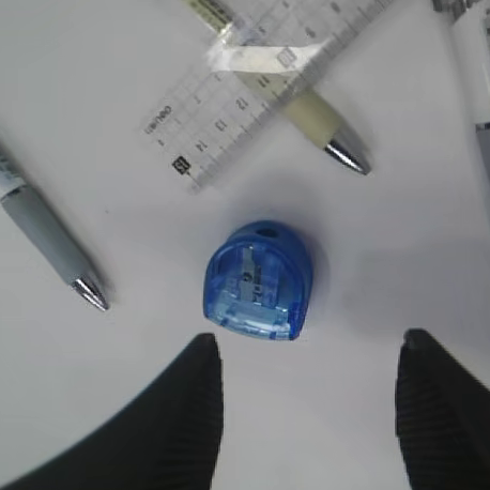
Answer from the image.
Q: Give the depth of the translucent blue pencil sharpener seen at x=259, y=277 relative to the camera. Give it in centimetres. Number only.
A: 17.9
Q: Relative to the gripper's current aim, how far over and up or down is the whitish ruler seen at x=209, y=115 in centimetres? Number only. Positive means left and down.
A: [2.9, -3.9]
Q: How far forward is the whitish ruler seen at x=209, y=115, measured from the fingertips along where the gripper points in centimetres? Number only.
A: 7.1
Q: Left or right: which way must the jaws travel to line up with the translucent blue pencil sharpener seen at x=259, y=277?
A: left
